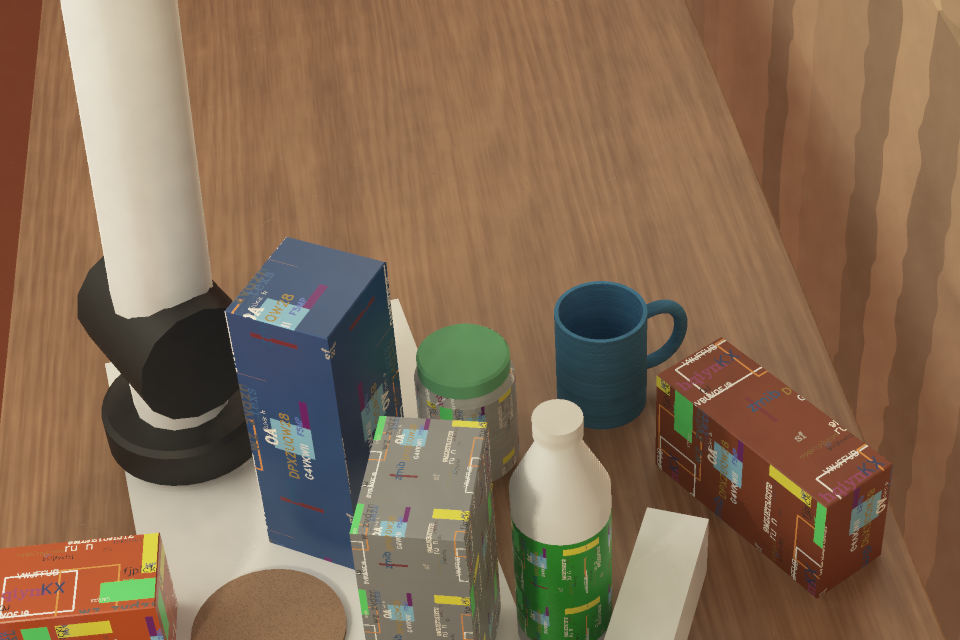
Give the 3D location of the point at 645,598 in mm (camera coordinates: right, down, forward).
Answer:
(103, 173, 1132)

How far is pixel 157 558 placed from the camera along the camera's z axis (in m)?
1.153

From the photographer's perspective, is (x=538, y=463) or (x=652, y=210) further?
(x=652, y=210)

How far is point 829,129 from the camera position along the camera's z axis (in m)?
1.704

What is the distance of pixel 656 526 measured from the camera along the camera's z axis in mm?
1177

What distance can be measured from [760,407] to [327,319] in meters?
0.300

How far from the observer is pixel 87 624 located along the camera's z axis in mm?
1127

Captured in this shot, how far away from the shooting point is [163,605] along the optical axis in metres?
1.155

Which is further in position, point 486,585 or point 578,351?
point 578,351

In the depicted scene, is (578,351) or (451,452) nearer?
(451,452)

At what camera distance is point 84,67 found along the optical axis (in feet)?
3.630

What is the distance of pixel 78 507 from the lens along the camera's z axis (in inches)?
50.68

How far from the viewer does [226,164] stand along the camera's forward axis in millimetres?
1585

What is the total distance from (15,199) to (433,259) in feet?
5.072

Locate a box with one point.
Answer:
(314,387)

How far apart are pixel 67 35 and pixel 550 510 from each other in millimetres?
410

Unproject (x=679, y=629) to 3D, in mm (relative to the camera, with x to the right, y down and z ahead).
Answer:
(123, 191, 1126)

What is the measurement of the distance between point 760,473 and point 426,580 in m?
0.255
